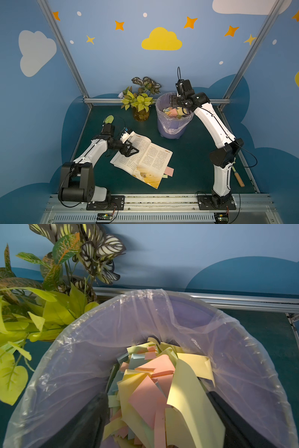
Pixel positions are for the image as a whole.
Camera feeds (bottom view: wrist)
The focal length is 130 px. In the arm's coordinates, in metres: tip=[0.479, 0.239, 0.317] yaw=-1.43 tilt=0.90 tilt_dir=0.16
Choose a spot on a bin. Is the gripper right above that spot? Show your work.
Bin: at (246, 359)
Going straight down, the gripper lands at: (156, 396)
Gap right in the image ~ 0.106 m
Gap up in the image ~ 0.040 m
Image right, in the arm's axes = (cos(yaw), sin(yaw)) = (cos(-1.43), sin(-1.43)) = (0.140, -0.990)
Image up, in the arm's axes = (-sin(yaw), cos(yaw)) = (0.990, 0.140)
Move = gap right * image right + gap up * image up = 0.106 * (0.140, -0.990) + 0.040 * (0.990, 0.140) = (0.054, -0.099) m
New position = tip + move = (0.479, 0.239) + (0.054, -0.099) = (0.533, 0.140) m
Length of the move = sqrt(0.054**2 + (-0.099)**2) = 0.113 m
Lined up (within 0.02 m)? 0.113 >= 0.02, so no
